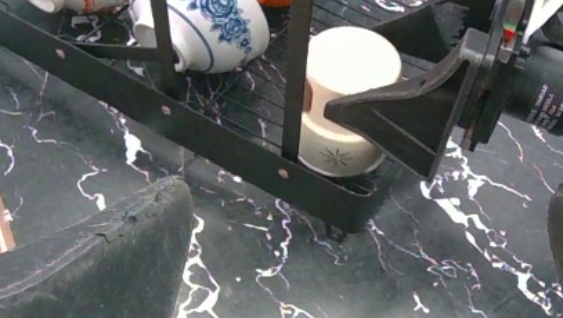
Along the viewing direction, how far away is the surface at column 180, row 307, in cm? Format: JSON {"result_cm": 40.6}
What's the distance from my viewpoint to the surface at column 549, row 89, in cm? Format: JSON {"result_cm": 30.8}
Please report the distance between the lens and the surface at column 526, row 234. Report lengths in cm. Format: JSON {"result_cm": 44.3}
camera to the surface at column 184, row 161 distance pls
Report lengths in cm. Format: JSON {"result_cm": 47.2}
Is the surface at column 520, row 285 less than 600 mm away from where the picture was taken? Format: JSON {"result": true}
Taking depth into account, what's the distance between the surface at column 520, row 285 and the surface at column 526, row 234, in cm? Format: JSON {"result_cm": 4.5}
